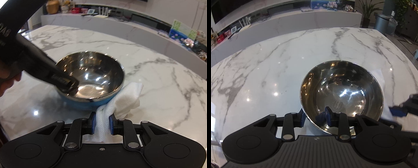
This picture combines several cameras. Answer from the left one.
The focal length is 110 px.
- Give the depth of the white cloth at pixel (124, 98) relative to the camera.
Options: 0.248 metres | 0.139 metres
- 0.139 metres
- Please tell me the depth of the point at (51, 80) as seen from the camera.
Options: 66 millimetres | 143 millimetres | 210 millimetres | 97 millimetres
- 143 millimetres
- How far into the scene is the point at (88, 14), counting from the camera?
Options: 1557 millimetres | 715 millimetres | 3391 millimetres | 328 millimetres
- 1557 millimetres
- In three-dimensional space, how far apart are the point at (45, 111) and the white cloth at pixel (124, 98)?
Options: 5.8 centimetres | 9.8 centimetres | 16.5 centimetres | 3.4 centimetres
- 16.5 centimetres
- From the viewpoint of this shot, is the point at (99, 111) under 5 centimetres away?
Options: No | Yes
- No
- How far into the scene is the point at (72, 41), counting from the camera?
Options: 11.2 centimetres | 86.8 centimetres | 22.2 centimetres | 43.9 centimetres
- 43.9 centimetres
